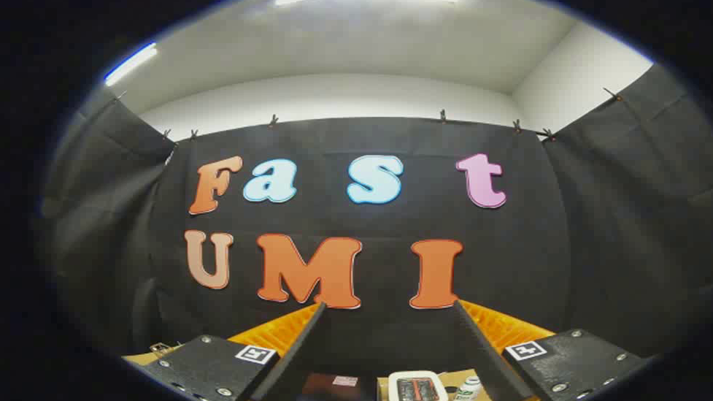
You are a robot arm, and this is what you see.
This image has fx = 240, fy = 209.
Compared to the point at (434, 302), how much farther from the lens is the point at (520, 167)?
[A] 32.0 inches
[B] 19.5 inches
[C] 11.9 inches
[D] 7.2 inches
[D] 7.2 inches
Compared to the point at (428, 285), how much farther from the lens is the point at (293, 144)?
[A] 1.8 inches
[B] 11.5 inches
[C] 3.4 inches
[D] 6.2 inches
[B] 11.5 inches
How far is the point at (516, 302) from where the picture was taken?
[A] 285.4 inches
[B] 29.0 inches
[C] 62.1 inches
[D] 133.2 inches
[B] 29.0 inches
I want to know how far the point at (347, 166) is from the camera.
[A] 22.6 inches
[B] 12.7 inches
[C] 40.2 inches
[C] 40.2 inches
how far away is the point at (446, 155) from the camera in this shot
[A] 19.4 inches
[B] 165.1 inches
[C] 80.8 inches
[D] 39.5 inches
[D] 39.5 inches
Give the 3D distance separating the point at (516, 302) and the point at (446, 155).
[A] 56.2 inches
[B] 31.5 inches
[B] 31.5 inches
